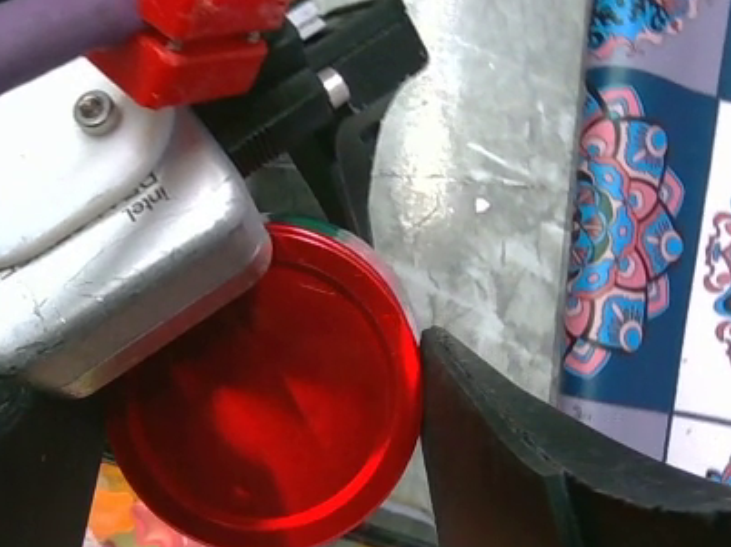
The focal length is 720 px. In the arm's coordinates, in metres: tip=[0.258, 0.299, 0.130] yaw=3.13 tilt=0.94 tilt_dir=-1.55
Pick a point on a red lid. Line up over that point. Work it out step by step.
Red lid: pixel (264, 431)
Going straight down, the gripper lands at: (263, 343)
Offset right in the picture ~ 0.002 m
Offset up in the picture ~ -0.015 m
Picture right, in the arm's axes = (cos(yaw), sin(yaw)) = (cos(3.13), sin(3.13)) = (-1.000, 0.012)
Picture up, in the arm's axes = (-sin(yaw), cos(yaw)) = (-0.012, -1.000)
Move = offset right * picture right + offset up * picture up = 0.002 * (-1.000, 0.012) + (-0.015) * (-0.012, -1.000) = (-0.002, 0.015) m
Goal = tip + move = (0.258, 0.299) + (-0.002, 0.015) = (0.256, 0.314) m
Distance to move = sqrt((-0.002)**2 + 0.015**2) = 0.015 m
Lined up to begin with (within 0.02 m)? 0.015 < 0.02, so yes
